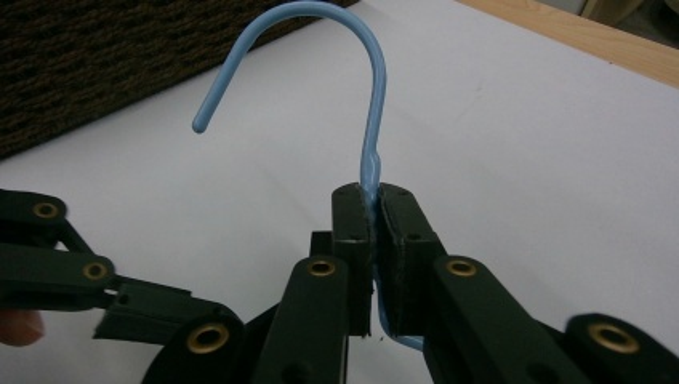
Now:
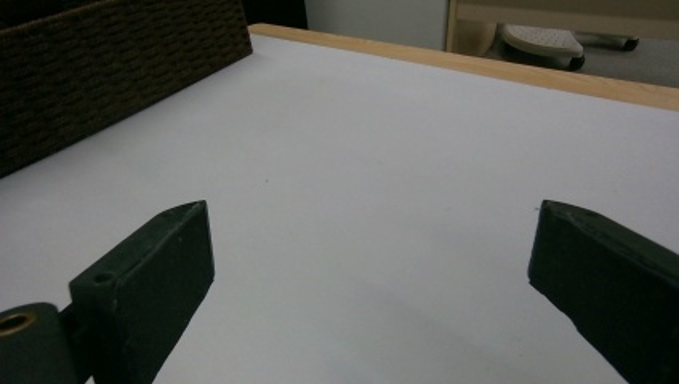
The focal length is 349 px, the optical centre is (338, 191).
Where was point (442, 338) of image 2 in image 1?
out of view
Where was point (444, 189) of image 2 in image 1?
out of view
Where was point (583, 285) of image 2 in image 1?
on the gripper
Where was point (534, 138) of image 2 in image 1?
out of view
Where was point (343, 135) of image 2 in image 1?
[542, 246]
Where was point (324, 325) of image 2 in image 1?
out of view
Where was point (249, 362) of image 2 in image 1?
out of view
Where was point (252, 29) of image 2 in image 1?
out of view
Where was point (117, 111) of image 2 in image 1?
[143, 84]
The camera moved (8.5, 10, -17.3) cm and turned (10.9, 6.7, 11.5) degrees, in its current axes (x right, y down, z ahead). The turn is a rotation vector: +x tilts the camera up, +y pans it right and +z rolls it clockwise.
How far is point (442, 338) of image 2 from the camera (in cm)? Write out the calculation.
Same point in image 1: out of view, so can't triangulate
Depth by eye ≈ 19.2 cm
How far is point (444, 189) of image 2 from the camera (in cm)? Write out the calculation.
Same point in image 1: out of view, so can't triangulate
Depth by eye ≈ 27.9 cm
